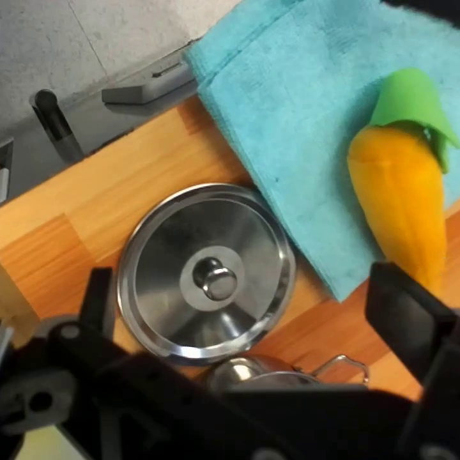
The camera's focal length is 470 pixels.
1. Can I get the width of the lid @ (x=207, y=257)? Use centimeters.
about 9.3 cm
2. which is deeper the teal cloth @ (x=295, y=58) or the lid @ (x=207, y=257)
the lid
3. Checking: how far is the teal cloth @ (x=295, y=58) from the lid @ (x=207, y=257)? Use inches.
about 4.0 in
